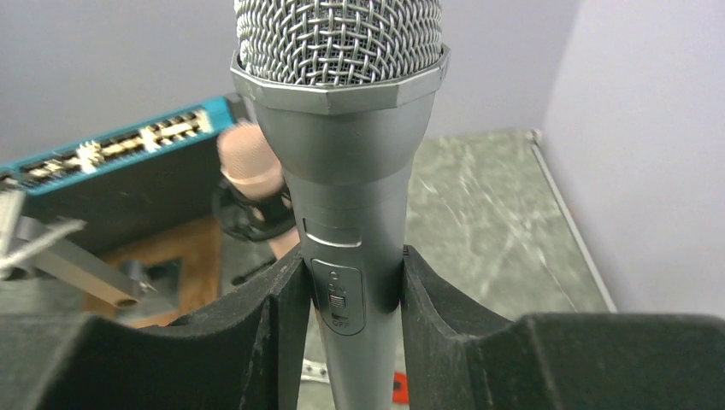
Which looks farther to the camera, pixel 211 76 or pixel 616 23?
pixel 211 76

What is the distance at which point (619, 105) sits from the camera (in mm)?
502

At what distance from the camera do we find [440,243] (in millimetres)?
605

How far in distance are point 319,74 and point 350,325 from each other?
0.089 m

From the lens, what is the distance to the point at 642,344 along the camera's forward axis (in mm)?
32

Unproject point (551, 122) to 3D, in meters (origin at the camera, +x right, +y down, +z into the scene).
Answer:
(0.352, -0.156, 0.712)

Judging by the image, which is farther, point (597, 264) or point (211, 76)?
point (211, 76)

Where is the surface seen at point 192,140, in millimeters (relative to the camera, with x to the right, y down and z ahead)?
(-199, -71, 417)

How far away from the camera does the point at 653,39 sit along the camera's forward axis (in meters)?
0.426

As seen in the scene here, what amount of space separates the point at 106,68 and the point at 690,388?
31.65 inches

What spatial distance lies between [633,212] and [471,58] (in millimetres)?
347

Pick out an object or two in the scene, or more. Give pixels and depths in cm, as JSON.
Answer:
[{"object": "grey microphone", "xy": [342, 128], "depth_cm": 7.6}]

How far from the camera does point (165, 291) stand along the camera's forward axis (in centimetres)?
58.3

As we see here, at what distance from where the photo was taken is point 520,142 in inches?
28.93

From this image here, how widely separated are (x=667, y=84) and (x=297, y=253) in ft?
1.589

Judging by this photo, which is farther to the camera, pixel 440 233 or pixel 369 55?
pixel 440 233

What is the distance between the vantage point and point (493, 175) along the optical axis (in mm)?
685

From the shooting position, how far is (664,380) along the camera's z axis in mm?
30
